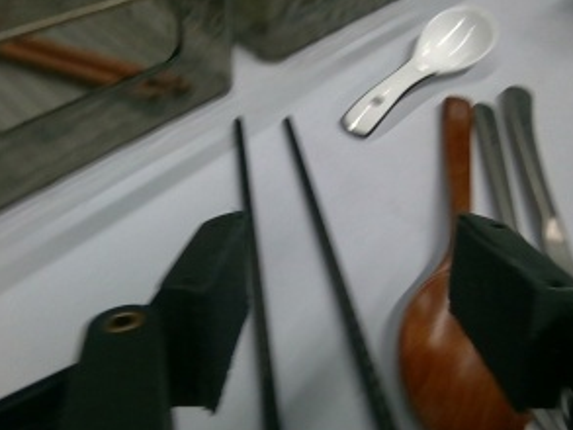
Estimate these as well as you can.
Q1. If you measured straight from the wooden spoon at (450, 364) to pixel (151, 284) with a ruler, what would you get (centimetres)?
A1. 10.4 cm

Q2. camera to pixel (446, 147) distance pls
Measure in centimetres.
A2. 20.4 cm

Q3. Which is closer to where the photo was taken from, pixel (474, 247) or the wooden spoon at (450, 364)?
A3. pixel (474, 247)

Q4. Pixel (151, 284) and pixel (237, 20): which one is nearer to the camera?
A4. pixel (151, 284)

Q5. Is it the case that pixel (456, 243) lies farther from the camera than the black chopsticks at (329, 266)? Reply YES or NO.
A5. NO

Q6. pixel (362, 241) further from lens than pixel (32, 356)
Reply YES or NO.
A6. YES

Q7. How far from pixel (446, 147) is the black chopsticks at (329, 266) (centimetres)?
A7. 9.1 cm

